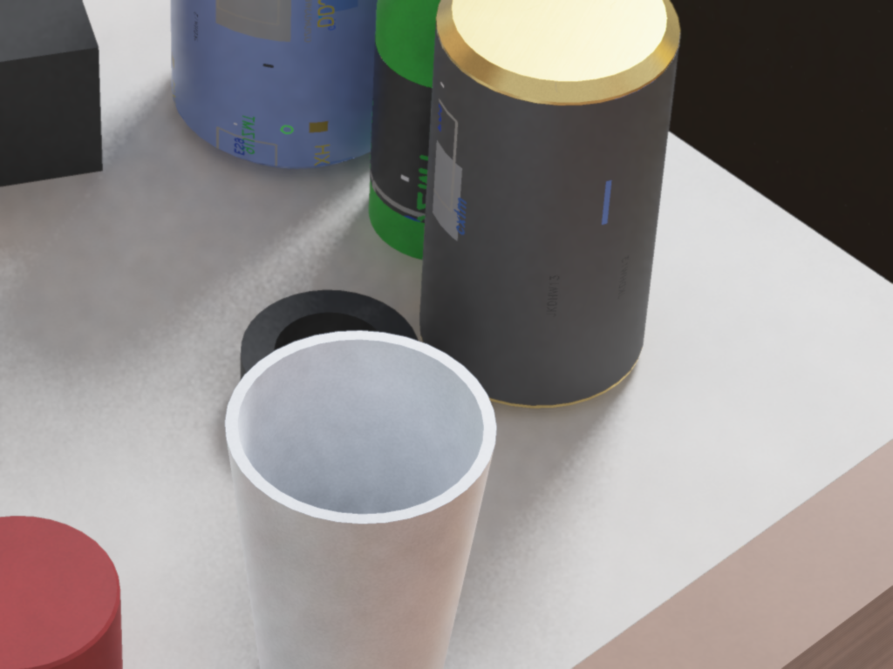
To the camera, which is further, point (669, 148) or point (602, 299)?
point (669, 148)

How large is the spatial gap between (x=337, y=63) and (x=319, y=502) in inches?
7.10

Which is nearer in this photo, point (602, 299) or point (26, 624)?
point (26, 624)

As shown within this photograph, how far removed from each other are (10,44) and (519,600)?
0.23 metres

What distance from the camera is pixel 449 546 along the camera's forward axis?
84.7 cm

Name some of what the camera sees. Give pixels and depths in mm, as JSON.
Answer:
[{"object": "cup", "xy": [357, 458], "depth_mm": 894}]

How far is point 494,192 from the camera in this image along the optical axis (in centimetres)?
93.6

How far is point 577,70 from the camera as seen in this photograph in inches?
35.91

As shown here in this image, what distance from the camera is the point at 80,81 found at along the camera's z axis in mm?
1032

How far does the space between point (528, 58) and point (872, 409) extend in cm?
16.3

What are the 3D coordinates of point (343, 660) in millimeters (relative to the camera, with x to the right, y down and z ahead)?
(-26, 82, 868)

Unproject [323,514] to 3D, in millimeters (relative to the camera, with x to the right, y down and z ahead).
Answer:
(-29, 43, 826)

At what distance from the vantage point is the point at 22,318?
1.01 m

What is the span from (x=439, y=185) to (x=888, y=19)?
477mm

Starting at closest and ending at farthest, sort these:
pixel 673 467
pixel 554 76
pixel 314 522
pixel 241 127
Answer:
pixel 314 522 → pixel 554 76 → pixel 673 467 → pixel 241 127

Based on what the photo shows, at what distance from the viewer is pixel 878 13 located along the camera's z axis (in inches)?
54.75

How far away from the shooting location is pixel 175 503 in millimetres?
959

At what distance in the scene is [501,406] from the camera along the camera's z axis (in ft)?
3.26
